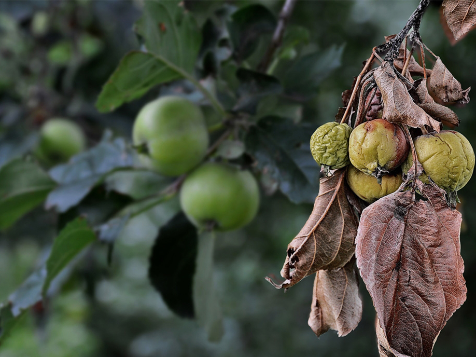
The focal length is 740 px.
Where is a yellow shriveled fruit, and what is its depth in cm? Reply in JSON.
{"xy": [444, 159], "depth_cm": 23.9}
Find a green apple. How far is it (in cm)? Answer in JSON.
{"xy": [171, 135], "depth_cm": 40.2}
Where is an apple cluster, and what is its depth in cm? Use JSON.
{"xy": [391, 156], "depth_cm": 24.2}
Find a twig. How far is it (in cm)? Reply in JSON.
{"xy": [356, 87], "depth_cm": 25.3}
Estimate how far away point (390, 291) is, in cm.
23.6
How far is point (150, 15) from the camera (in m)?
0.38
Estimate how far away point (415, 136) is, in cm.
25.3
